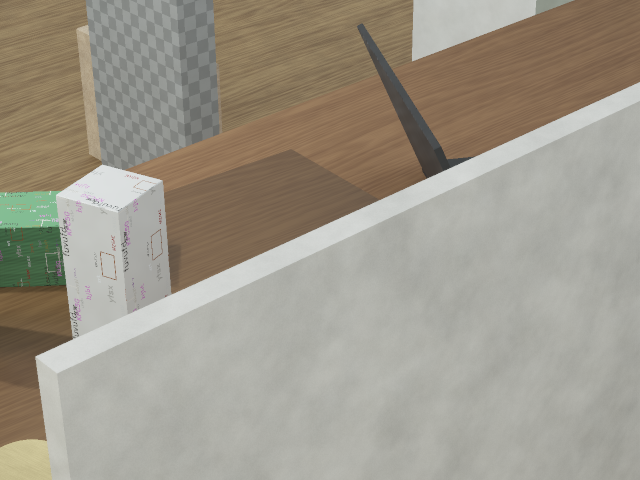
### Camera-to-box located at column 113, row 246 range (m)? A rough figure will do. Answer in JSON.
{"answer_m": 1.2}

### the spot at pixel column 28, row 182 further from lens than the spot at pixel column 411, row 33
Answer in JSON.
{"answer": false}

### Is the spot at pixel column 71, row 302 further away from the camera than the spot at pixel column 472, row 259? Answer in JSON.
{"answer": true}

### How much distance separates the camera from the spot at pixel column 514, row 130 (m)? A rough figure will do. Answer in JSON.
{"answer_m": 1.8}

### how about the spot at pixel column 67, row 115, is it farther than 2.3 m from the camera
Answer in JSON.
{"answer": true}

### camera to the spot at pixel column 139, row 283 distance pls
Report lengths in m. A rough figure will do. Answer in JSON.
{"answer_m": 1.2}

